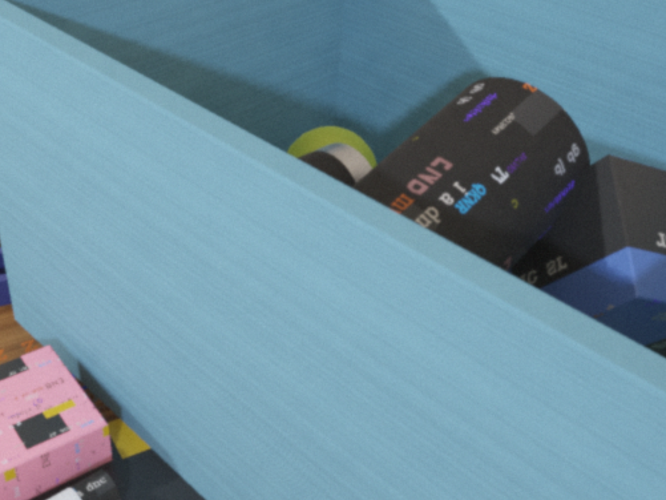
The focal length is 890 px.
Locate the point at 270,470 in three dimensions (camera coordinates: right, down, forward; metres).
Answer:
(-0.028, 0.100, 0.401)

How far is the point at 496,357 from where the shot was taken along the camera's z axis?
0.27 m

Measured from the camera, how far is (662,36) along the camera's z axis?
19.86 inches

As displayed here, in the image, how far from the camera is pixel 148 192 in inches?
14.98

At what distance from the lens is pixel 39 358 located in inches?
19.55

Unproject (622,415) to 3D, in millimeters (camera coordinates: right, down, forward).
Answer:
(78, 45, 250)

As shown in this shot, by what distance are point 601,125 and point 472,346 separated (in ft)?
1.03

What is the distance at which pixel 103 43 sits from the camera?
506 mm

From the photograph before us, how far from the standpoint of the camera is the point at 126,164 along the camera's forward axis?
1.260 ft

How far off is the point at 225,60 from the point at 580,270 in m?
0.29

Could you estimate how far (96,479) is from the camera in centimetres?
44.2

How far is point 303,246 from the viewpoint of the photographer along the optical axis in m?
0.32

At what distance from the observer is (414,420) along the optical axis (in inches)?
12.37

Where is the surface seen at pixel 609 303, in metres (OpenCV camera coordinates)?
(0.114, 0.022, 0.383)
